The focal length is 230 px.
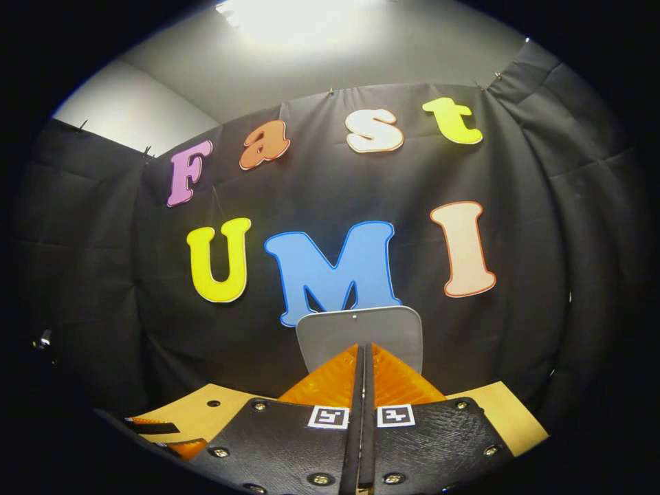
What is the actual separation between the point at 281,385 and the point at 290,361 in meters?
0.124

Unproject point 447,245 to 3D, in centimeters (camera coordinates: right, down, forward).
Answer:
(31.1, -0.7, 52.6)

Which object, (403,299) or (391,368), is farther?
(403,299)

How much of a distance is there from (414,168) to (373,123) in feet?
0.802

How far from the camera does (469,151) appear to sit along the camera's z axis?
556mm

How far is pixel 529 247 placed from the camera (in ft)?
1.528

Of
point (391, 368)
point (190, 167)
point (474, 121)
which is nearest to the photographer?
point (391, 368)

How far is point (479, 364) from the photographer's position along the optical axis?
0.462 m

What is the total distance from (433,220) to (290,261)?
40.5 cm

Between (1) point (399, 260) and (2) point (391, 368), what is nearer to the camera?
(2) point (391, 368)

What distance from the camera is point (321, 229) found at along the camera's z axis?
0.587 m

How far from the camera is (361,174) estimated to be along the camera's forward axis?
59.6cm

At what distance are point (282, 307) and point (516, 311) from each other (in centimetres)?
69.5

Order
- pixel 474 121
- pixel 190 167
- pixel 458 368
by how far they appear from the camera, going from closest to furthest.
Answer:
pixel 458 368 → pixel 474 121 → pixel 190 167

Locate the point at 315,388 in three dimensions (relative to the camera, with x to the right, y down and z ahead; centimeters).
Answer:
(-1.1, 7.9, 8.9)

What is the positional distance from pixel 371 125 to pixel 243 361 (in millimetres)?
970

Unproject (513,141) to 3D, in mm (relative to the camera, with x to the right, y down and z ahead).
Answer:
(652, -463, 509)

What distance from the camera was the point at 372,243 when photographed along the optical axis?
1.818 feet

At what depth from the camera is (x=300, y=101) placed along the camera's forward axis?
69.1 centimetres

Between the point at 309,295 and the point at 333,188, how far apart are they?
33.7 centimetres

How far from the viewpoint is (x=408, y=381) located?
0.088m

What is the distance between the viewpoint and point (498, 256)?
49.5 centimetres

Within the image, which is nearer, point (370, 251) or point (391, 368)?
point (391, 368)
